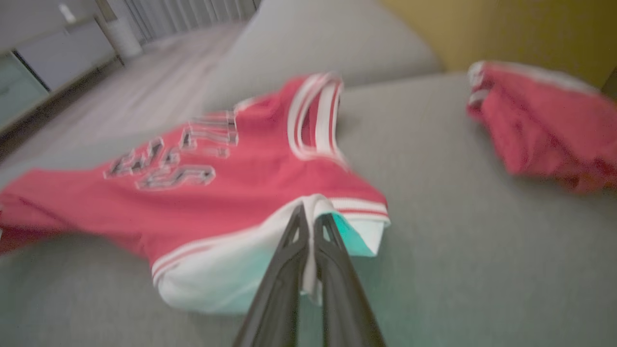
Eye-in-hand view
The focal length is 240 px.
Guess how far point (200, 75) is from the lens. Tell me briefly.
Roughly 1698 mm.
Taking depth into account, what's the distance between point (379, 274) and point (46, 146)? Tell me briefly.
2122 mm
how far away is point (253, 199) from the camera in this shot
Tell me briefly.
180 mm or so.
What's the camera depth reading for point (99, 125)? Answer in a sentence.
That's 1455 mm.
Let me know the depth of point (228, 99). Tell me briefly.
Close to 517 mm.
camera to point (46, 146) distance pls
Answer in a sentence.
Its depth is about 1405 mm.
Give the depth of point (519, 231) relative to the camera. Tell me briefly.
Roughly 164 mm.
